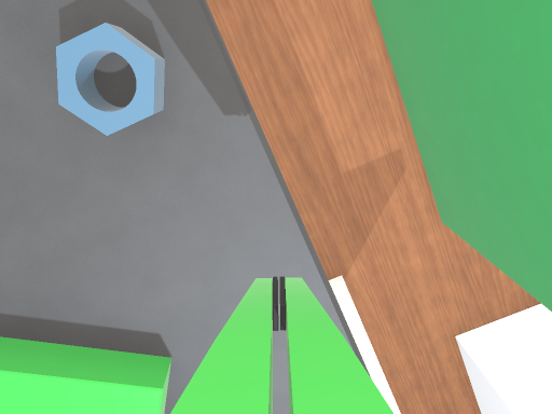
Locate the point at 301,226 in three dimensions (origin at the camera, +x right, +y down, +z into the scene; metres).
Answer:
(0.013, 0.010, 0.217)

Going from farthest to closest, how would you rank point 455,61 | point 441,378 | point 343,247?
1. point 441,378
2. point 343,247
3. point 455,61

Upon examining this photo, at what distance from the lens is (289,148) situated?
3.684 ft

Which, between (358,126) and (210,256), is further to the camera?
(358,126)

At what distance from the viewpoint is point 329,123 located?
1107 millimetres

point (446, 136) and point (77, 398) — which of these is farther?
point (446, 136)

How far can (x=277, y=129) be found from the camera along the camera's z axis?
3.628 feet

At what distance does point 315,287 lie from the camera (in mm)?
227

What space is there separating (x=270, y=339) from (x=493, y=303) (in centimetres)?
142.2

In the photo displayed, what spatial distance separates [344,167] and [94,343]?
979 millimetres

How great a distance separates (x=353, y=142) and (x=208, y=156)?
968mm

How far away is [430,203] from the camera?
1194 millimetres

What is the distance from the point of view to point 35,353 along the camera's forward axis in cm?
22.0

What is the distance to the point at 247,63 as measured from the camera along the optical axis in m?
1.049

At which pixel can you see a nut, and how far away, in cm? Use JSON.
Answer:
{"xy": [82, 83], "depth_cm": 17.5}

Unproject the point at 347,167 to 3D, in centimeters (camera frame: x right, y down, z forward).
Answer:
(19.8, -10.9, 114.8)

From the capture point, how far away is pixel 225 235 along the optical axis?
215 mm

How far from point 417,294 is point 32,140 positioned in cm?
126.3
